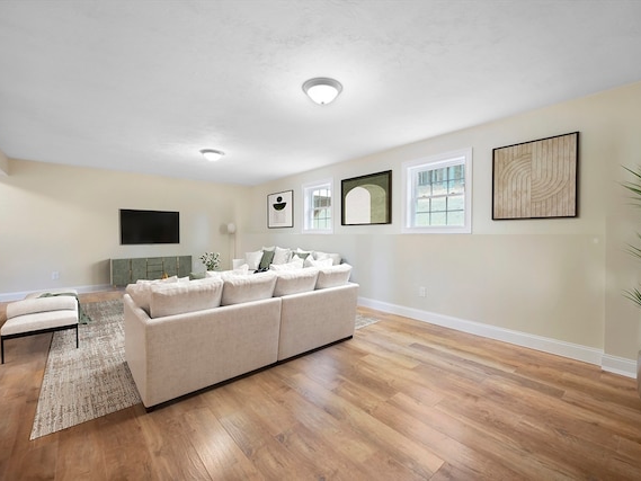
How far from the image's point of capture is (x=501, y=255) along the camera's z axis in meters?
3.25

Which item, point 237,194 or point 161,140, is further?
point 237,194

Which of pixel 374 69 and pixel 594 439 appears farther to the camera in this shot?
pixel 374 69

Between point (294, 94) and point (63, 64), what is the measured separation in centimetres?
179

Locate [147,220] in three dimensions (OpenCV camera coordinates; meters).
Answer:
(-3.84, -0.45, 6.67)

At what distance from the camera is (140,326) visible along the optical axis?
2.12m

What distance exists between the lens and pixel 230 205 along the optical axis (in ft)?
25.9

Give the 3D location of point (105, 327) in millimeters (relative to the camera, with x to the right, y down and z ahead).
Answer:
(-2701, 1094, 3802)

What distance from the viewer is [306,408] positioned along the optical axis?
2.05m

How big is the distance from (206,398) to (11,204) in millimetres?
5785

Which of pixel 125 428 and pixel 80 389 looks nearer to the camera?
pixel 125 428

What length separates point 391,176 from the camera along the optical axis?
14.5ft

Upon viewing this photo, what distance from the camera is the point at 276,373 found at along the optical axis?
258 cm

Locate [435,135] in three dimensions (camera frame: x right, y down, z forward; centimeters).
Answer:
(153, -139, 381)

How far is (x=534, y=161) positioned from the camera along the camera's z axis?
2970mm

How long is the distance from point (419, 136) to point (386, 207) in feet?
3.64

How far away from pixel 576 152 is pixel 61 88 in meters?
4.80

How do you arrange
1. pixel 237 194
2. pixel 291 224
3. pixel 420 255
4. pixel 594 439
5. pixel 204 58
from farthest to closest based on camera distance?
1. pixel 237 194
2. pixel 291 224
3. pixel 420 255
4. pixel 204 58
5. pixel 594 439

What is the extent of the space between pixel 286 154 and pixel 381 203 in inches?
69.1

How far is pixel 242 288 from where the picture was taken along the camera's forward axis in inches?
98.2

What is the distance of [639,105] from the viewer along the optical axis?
7.88 feet

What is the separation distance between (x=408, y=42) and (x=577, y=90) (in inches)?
72.1

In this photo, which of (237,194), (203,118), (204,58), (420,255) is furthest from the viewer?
(237,194)
